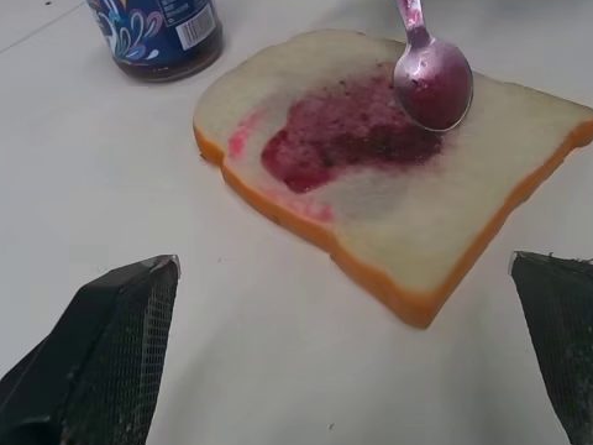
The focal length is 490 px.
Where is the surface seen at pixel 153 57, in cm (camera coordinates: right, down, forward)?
(-6.8, -7.9, 23.7)

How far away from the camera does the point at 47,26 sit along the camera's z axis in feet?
1.030

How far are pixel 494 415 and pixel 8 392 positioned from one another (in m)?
0.115

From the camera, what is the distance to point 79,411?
61mm

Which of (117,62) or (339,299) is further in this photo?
(117,62)

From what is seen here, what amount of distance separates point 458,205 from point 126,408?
0.123m

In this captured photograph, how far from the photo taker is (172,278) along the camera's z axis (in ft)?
0.336

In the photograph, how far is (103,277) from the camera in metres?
0.081

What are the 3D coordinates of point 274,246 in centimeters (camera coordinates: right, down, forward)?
(-0.8, 0.9, 17.8)

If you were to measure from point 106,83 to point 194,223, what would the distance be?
0.390ft

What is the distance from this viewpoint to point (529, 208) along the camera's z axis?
6.80 inches

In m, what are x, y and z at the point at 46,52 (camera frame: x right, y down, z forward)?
(-0.148, -0.101, 0.293)

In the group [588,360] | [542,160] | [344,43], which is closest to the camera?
[588,360]

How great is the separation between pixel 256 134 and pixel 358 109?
4.2 centimetres

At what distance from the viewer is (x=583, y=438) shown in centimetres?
7.6

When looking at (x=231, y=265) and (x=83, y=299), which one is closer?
(x=83, y=299)

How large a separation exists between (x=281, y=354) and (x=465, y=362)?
0.178 ft

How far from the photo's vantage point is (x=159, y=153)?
220 millimetres

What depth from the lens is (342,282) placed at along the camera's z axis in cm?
16.4

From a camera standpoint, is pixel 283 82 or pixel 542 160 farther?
pixel 283 82

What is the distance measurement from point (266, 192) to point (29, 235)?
101mm

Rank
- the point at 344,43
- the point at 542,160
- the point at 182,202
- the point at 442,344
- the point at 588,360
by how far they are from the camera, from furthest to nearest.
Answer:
the point at 344,43
the point at 182,202
the point at 542,160
the point at 442,344
the point at 588,360

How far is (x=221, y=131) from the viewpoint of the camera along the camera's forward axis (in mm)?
200
